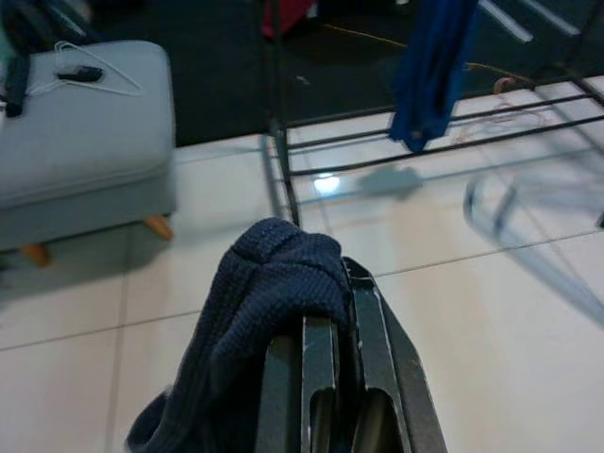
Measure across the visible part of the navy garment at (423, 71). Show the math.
True size ≈ 13.5 cm
Opposite edges: (401, 67), (462, 79)
Size in pixels = √((462 - 401)² + (79 - 67)²) = 62 px
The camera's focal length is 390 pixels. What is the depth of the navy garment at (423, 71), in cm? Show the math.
Depth = focal length · true size / size in pixels = 390 · 13.5 / 62 = 84.9 cm
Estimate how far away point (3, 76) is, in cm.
93.9
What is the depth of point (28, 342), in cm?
91.3
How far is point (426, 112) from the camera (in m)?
0.910
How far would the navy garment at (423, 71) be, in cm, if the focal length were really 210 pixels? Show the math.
Depth = focal length · true size / size in pixels = 210 · 13.5 / 62 = 45.7 cm
